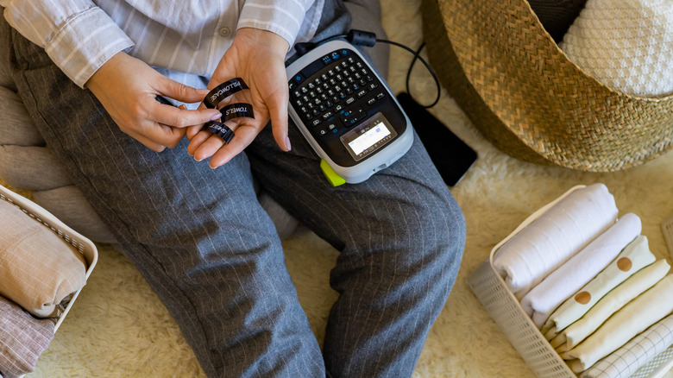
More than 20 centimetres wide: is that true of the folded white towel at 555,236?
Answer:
no
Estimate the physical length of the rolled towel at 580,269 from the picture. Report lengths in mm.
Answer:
around 206 millimetres
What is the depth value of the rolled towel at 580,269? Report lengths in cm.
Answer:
around 95.7 centimetres
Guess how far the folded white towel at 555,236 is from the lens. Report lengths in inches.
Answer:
around 38.4 inches
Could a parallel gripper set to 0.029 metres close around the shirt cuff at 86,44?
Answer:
no
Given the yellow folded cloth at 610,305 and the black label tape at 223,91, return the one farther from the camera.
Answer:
the yellow folded cloth
